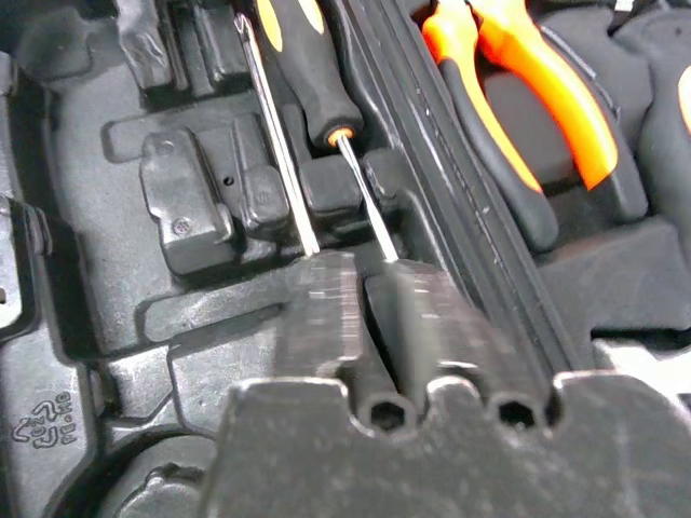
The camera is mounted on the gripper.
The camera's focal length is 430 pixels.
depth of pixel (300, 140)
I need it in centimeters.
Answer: 14.7 centimetres.
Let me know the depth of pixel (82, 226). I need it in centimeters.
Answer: 14.5 centimetres.
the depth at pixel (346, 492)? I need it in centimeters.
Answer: 4.6 centimetres.
